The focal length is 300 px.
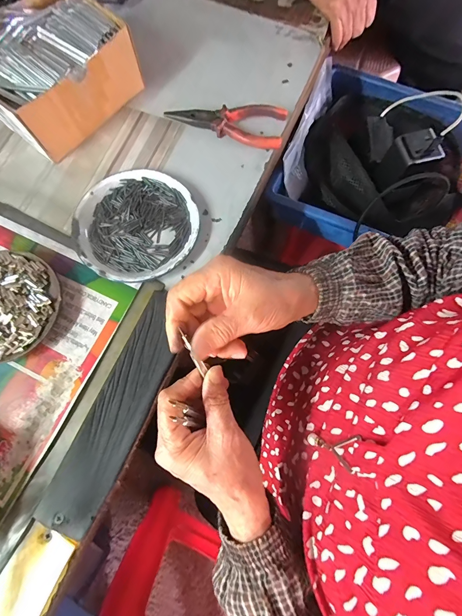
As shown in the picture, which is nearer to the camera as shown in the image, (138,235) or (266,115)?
(138,235)

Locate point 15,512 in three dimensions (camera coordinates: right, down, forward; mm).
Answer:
(-193, 183, 268)

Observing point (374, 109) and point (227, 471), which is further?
point (374, 109)

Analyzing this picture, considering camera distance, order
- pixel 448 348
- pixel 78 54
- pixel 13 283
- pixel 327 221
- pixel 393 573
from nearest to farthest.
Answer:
pixel 393 573 < pixel 448 348 < pixel 13 283 < pixel 78 54 < pixel 327 221

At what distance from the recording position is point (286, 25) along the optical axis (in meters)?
0.427

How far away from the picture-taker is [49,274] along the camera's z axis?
31.2 cm

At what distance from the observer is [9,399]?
293mm

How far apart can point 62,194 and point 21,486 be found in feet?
1.011

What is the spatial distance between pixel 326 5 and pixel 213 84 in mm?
199

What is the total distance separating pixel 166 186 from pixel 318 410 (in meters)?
0.293

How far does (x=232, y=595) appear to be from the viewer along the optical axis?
232mm

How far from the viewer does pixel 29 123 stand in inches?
12.14

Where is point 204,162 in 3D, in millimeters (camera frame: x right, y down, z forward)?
(-33, -177, 364)

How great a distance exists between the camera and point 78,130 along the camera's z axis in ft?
1.153

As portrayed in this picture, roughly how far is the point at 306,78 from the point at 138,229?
30.2 cm

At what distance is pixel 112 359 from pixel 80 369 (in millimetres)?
32

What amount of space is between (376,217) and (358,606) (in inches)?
18.42

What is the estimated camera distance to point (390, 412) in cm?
22.4

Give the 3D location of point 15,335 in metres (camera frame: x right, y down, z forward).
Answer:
(-0.208, 0.026, 0.289)

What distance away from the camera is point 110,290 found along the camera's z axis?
318mm

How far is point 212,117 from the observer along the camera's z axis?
36.5 centimetres

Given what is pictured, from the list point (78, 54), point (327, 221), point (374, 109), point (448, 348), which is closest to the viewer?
point (448, 348)

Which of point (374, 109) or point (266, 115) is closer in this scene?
point (266, 115)
